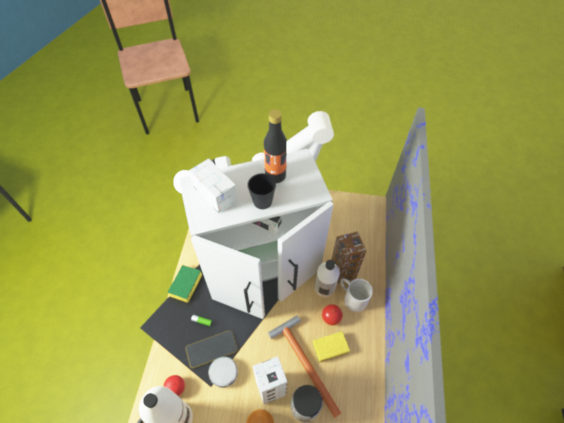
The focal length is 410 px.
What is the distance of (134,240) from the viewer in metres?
2.589

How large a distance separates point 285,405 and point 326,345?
0.212 meters

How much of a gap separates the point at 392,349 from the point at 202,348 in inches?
22.74

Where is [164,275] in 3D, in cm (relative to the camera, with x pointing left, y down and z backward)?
(69.8, 37.9, -245.8)

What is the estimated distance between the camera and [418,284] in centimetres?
101.8

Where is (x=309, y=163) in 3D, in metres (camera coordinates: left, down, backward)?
(-0.079, -0.140, -1.197)

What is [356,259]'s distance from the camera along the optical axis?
1.301 metres

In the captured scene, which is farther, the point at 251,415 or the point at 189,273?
the point at 189,273

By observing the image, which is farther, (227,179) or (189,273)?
(189,273)

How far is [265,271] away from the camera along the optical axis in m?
1.438

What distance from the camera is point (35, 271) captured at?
2465 millimetres

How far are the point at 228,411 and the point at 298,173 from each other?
721 millimetres

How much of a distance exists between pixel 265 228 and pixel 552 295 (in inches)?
81.08

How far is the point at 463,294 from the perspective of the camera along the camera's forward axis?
240.5 centimetres

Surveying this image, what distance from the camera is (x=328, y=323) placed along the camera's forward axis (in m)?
1.317

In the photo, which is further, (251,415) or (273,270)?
(273,270)

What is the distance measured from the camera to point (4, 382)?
2.122 m
